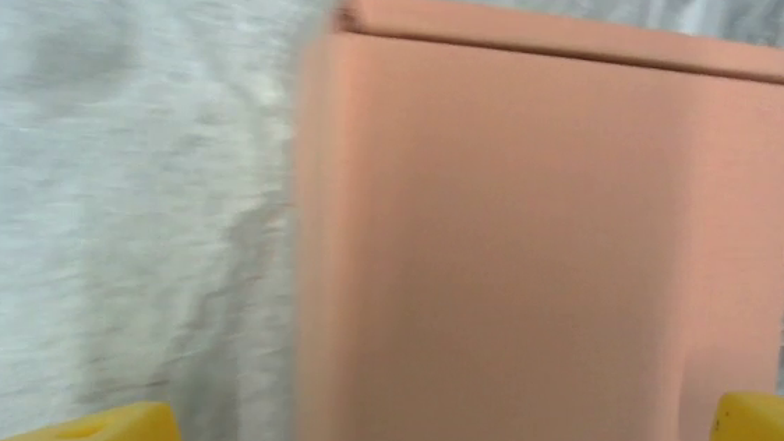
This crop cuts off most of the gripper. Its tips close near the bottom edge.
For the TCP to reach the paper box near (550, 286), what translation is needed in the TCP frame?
0.7 inches to the right, 0.8 inches up, 0.5 inches forward
